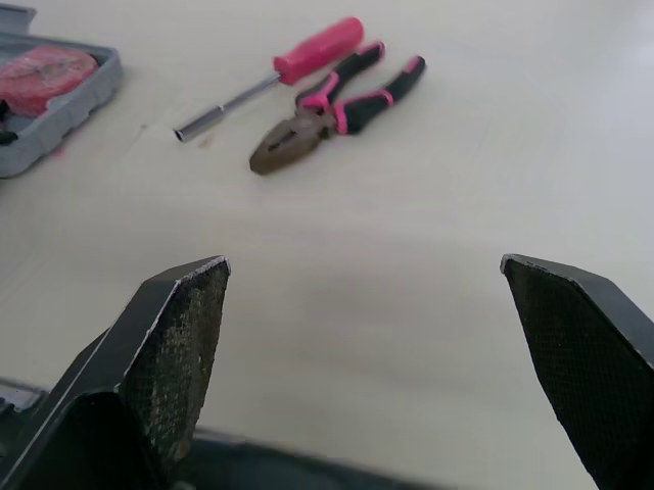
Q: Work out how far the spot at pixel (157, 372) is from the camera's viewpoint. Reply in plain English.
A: It's roughly 62 millimeters from the lens.
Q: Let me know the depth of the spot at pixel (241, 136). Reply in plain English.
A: Somewhere near 247 millimeters.
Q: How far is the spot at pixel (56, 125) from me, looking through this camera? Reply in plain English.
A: Somewhere near 232 millimeters.
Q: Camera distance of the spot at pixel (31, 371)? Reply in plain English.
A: Depth: 154 millimeters.
